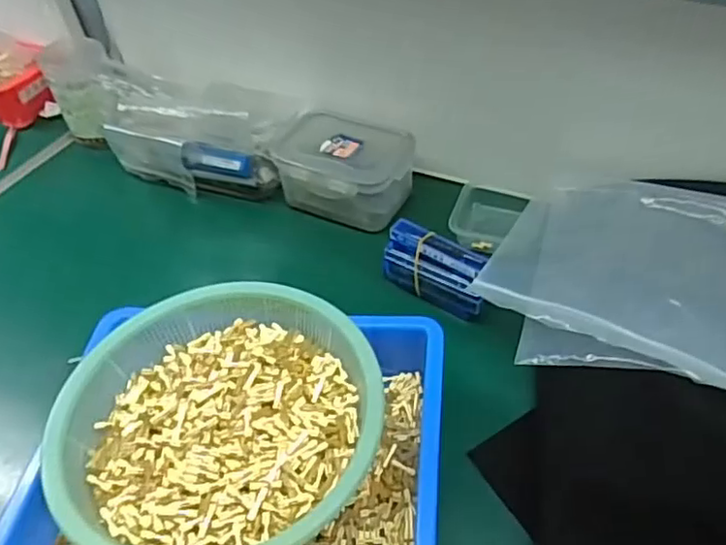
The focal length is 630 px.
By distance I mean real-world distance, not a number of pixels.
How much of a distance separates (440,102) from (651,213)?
0.892 ft

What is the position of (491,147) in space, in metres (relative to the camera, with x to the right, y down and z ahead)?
(0.136, -0.131, 0.653)

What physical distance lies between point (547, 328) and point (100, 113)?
0.501m

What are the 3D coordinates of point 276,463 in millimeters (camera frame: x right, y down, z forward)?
(-48, 108, 365)

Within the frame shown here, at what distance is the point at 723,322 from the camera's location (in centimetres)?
43.5

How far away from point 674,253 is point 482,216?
0.194 metres

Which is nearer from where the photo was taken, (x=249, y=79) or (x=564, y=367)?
(x=564, y=367)

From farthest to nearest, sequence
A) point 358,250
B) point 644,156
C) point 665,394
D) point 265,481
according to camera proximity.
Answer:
point 358,250, point 644,156, point 665,394, point 265,481

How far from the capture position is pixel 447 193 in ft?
2.046

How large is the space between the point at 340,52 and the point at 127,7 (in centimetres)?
22.3

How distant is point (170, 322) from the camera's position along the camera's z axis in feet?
1.473

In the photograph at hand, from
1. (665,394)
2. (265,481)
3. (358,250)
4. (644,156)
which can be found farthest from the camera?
(358,250)

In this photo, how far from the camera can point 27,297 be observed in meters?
0.598

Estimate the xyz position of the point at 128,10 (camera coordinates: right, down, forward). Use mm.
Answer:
(-242, -274, 692)

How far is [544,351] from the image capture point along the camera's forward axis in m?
0.451

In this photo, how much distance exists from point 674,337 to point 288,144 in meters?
0.390

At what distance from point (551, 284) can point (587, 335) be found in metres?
0.077

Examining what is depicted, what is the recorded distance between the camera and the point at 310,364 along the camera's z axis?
0.426m

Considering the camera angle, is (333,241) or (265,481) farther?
(333,241)

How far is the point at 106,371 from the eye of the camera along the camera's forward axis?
423mm

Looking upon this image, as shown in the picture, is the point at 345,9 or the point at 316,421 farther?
the point at 345,9

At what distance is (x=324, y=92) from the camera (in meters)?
0.711

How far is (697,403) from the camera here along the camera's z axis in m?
0.389
